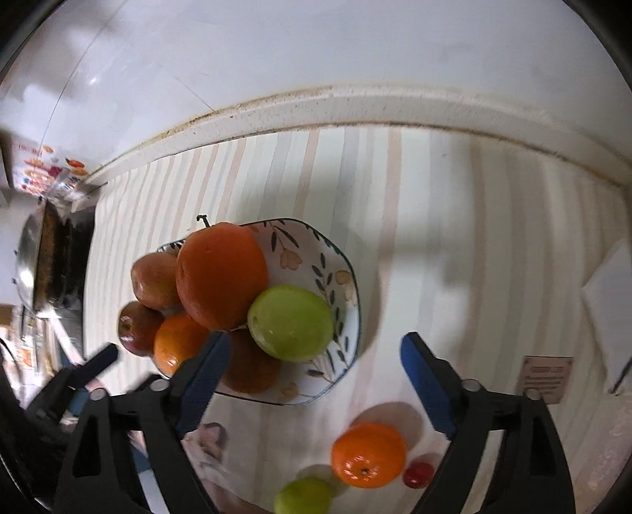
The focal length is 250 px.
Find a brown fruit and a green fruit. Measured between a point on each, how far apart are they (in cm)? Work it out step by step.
Brown fruit: pixel (249, 368), depth ≈ 16.6 cm
Green fruit: pixel (291, 322), depth ≈ 14.9 cm
Difference in the image plane ≈ 5.2 cm
Depth difference = 16.6 - 14.9 = 1.7 cm
Distance = √(difference in the image plane² + depth difference²) = √(5.2² + 1.7²) = 5.5 cm
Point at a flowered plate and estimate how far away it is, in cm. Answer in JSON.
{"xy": [348, 276], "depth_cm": 17.6}
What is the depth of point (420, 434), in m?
0.165
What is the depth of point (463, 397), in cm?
6.4
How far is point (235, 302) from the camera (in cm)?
16.6
